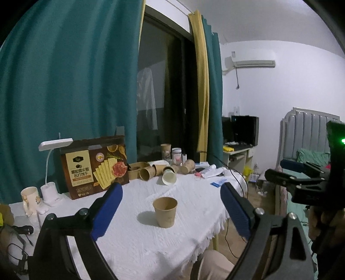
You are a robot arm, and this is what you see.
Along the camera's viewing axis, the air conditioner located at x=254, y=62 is 162 cm out.
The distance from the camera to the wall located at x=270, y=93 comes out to 164 cm.
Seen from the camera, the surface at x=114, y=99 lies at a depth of 66 cm.
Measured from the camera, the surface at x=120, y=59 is 59 cm away.
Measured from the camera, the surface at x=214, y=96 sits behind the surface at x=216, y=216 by 85 cm.
